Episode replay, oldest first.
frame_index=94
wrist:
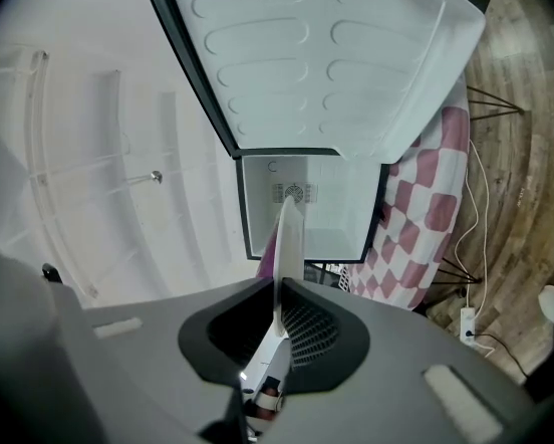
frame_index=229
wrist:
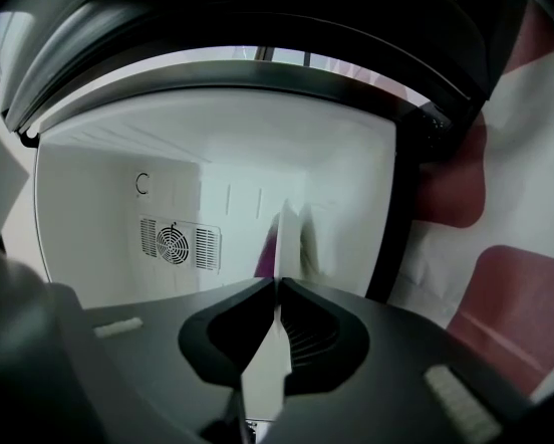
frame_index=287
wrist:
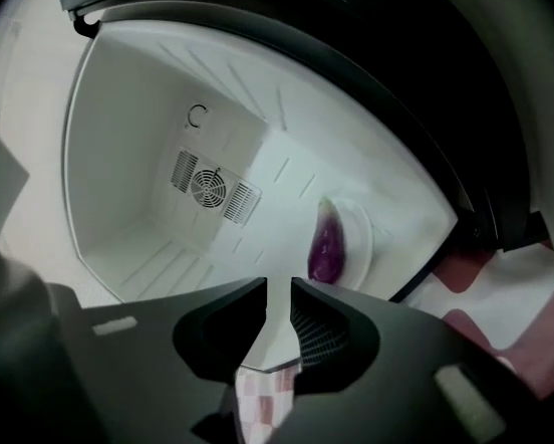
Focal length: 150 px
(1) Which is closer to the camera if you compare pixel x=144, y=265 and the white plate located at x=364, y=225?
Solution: The white plate located at x=364, y=225 is closer.
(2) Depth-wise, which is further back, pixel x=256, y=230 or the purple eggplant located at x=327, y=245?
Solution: I think pixel x=256, y=230.
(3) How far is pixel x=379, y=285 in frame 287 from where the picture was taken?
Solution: The camera is 14.7cm from pixel x=379, y=285 in frame 287.
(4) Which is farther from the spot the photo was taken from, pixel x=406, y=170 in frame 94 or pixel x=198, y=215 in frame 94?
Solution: Pixel x=198, y=215 in frame 94 is the farther one.
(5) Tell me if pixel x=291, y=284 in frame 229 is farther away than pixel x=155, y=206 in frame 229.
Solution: no
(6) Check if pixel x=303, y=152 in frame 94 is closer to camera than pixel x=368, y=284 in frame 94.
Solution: yes
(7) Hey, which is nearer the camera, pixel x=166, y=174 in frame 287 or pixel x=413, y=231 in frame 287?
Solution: Going with pixel x=413, y=231 in frame 287.
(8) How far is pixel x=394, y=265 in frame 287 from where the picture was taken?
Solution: Maybe 14.0cm.
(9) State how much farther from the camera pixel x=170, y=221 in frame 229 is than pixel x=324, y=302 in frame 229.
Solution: Around 21.3cm deeper.
